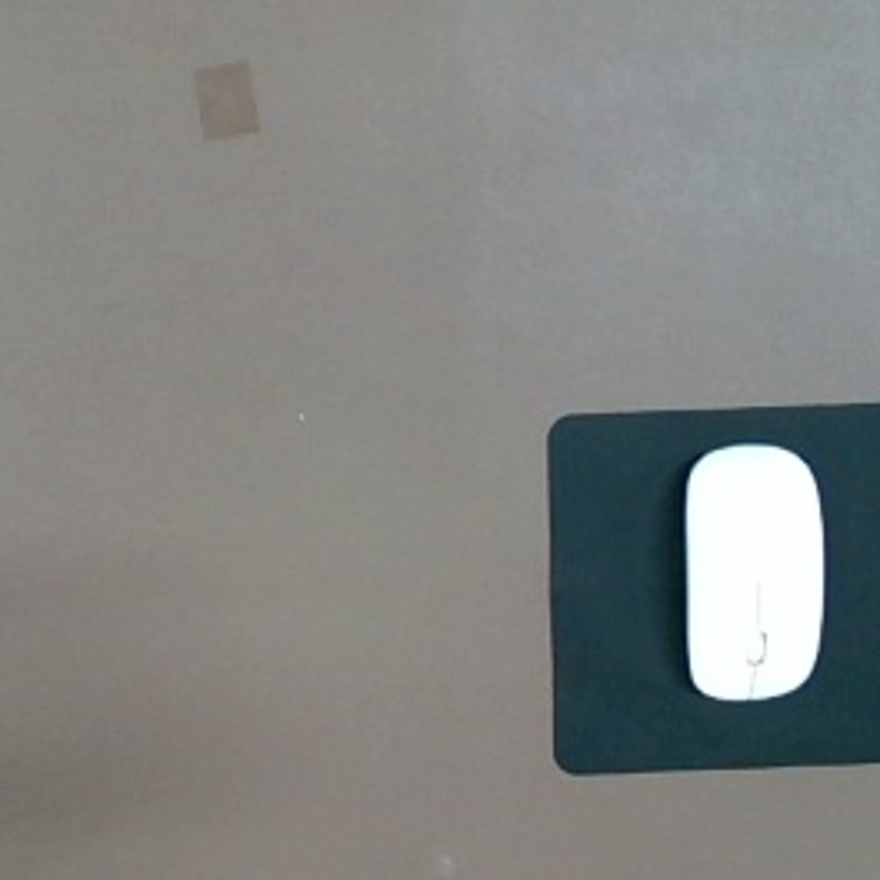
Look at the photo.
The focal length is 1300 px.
Does the white mouse @ x=755, y=571 fit in 10 centimetres of space side to side? Return a boolean. -> true
Roughly how long would you say the white mouse @ x=755, y=571 is? Answer in a sentence. -> The span of the white mouse @ x=755, y=571 along its longest direction is 11.2 centimetres.
If I'm looking through this camera, how far away is the white mouse @ x=755, y=571? Answer in a sentence. -> From the viewpoint of this photo, the white mouse @ x=755, y=571 is 56.0 centimetres away.
